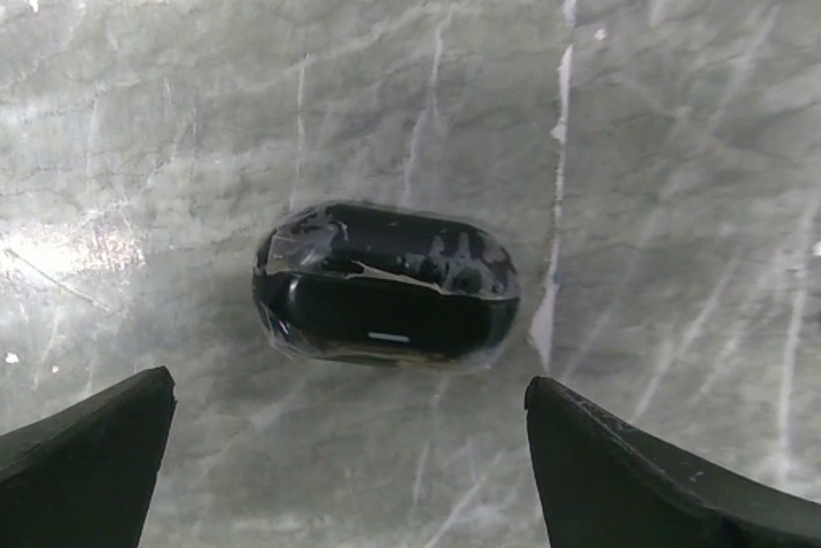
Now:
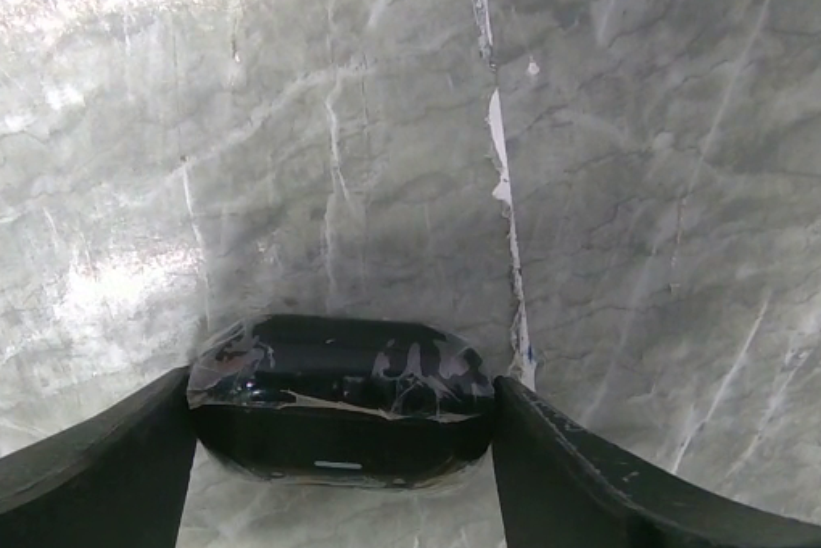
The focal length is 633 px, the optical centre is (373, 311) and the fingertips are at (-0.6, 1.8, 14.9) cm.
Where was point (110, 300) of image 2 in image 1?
[204, 176]
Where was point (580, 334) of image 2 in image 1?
[596, 265]
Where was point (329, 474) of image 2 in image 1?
[378, 346]
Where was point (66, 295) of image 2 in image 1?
[164, 166]
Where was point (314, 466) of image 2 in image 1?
[367, 337]
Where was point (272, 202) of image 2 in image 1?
[373, 108]
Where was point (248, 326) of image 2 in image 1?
[321, 207]
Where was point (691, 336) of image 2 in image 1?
[678, 279]
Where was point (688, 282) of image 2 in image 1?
[683, 232]
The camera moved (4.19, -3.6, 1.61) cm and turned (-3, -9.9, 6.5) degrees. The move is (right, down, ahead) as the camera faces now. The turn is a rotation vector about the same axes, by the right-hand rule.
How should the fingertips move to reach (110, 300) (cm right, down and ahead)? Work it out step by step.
Same point in image 1: (204, 176)
Lens distortion: small
Corrected for the turn = (204, 176) rotated by (3, 9.9, -6.5) degrees = (300, 159)
Disparity in x = 300 - 110 = 190 px
Pixels from centre = 300 - 373 = -73 px
Depth = (focal length * move right - pixels from centre * move ahead) / disparity = (633 * 4.19 - (-73) * 1.61) / 190 = (2652.27 - (-117.53)) / 190 = 2769.8 / 190 = 14.6 cm
Right of the camera = (x - centre x) * depth / focal length = (110 - 373) * 14.6 / 633 = -6.1 cm
Down from the camera = (y - centre y) * depth / focal length = (300 - 311) * 14.6 / 633 = -0.3 cm
Offset = (right, down, depth) - fingertips = (-6.1, -0.3, 14.6) - (-0.6, 1.8, 14.9) = (-5.5, -2.1, -0.3) cm
Is that point where the fingertips would close? no
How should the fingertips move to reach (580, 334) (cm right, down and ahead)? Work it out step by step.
Same point in image 1: (596, 265)
Lens distortion: small
Corrected for the turn = (596, 265) rotated by (3, 9.9, -6.5) degrees = (721, 193)
Disparity in x = 721 - 580 = 141 px
Pixels from centre = 721 - 373 = 348 px
Depth = (focal length * move right - pixels from centre * move ahead) / disparity = (633 * 4.19 - 348 * 1.61) / 141 = (2652.27 - 560.28) / 141 = 2091.99 / 141 = 14.8 cm
Right of the camera = (x - centre x) * depth / focal length = (580 - 373) * 14.8 / 633 = 4.8 cm
Down from the camera = (y - centre y) * depth / focal length = (334 - 311) * 14.8 / 633 = 0.5 cm
Offset = (right, down, depth) - fingertips = (4.8, 0.5, 14.8) - (-0.6, 1.8, 14.9) = (5.4, -1.3, -0.1) cm
Is that point where the fingertips would close? no
